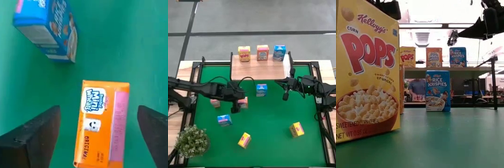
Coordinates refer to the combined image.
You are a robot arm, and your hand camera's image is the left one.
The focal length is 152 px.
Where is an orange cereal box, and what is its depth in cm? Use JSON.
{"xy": [101, 123], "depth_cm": 11.9}
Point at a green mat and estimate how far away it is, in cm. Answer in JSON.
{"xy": [159, 51], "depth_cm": 24.9}
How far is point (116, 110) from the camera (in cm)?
12.0
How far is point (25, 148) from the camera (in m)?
0.058
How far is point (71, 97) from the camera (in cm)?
25.7
